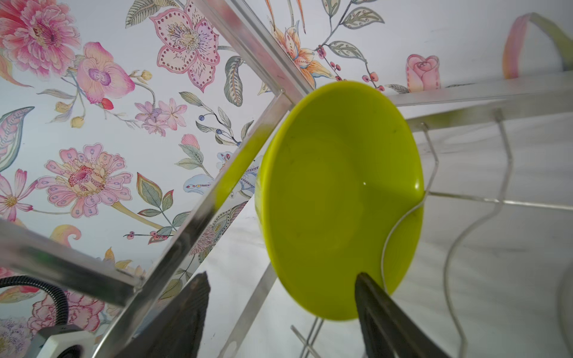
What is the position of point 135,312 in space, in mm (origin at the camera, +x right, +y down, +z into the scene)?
(-79, 74, 111)

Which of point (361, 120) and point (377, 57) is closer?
point (361, 120)

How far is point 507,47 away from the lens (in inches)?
7.82

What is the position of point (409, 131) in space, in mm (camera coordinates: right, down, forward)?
(79, -22, 122)

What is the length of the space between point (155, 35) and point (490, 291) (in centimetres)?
57.8

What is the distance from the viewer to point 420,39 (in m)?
0.249

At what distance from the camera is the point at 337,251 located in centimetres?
12.1

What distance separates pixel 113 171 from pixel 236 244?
12.12 inches

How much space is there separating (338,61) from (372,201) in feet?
1.065

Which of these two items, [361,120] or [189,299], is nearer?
[189,299]

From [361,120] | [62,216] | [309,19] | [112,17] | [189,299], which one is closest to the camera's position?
[189,299]

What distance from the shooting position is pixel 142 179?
45.4cm

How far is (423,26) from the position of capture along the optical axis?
0.774 ft

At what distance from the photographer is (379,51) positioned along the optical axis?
0.302 meters

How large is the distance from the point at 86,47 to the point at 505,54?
2.061 feet

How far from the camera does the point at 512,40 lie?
0.192 meters

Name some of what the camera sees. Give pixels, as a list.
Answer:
- lime green bowl (338, 198)

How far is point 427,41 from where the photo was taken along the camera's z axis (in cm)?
24.4
